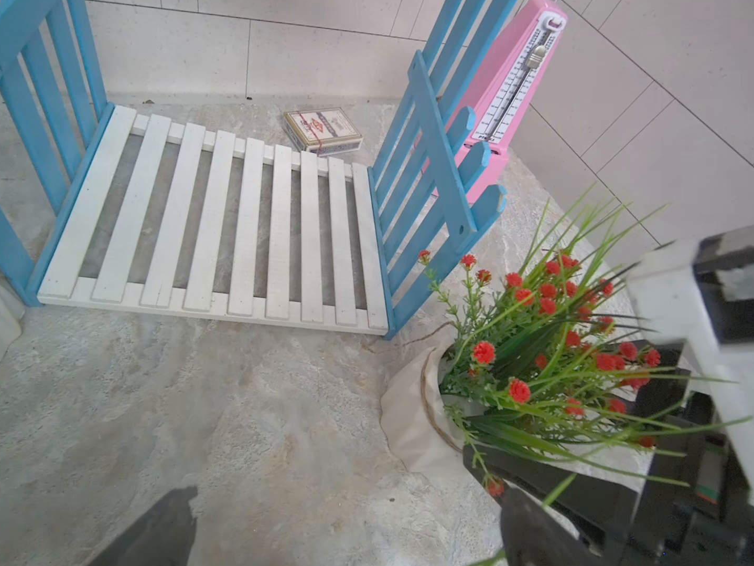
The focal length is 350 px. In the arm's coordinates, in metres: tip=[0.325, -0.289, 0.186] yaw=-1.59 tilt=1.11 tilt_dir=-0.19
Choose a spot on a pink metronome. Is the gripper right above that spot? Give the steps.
Pink metronome: at (506, 79)
Where the gripper would land: (267, 531)
Gap right in the image: about 0.192 m
Gap up in the image: about 0.387 m
Image right, in the arm's axes = (cos(yaw), sin(yaw)) = (cos(-1.59), sin(-1.59)) = (-0.019, -1.000)
Image up, in the arm's axes = (-sin(yaw), cos(yaw)) = (1.000, -0.019)
Move = gap right * image right + gap up * image up = 0.192 * (-0.019, -1.000) + 0.387 * (1.000, -0.019) = (0.383, -0.199) m
Goal = tip + move = (0.325, -0.289) + (0.383, -0.199) = (0.708, -0.488) m
Distance to move = sqrt(0.383^2 + (-0.199)^2) = 0.432 m
Lined up (within 0.02 m)? 0.432 >= 0.02, so no
